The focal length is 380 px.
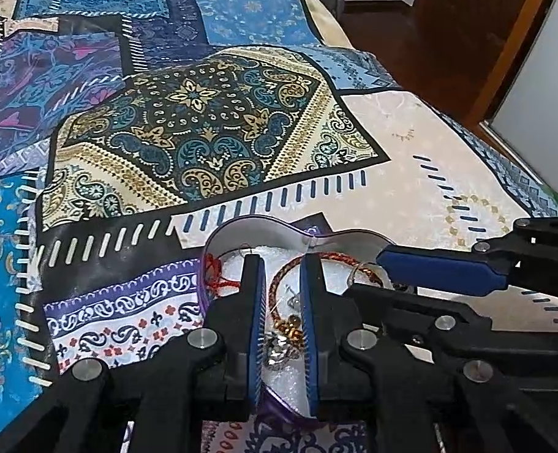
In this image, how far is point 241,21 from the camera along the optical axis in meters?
0.529

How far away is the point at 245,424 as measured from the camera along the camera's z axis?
0.148 metres

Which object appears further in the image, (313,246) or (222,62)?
(222,62)

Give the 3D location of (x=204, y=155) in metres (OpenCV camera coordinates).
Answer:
(-0.048, -0.045, 0.236)

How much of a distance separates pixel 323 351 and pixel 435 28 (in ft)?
7.123

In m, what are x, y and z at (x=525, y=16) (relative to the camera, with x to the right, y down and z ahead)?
(0.748, -0.601, 0.819)

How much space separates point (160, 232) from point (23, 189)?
0.106 metres

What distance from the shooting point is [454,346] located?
0.099 metres

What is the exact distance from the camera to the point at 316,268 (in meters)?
0.116

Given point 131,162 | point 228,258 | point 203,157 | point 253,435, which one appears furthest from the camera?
point 203,157

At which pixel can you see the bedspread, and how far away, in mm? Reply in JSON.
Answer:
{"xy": [161, 119], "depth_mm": 237}

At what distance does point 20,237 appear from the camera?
18.4 centimetres

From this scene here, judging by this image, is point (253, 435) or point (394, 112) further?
point (394, 112)

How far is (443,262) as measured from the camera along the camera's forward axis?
0.473ft

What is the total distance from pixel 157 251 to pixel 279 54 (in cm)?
22.2

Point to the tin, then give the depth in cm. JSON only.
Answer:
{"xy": [250, 227], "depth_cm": 18.0}

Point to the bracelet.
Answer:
(284, 285)

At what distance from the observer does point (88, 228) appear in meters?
0.190

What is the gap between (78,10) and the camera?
16.78 inches

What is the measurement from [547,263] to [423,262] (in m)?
0.053
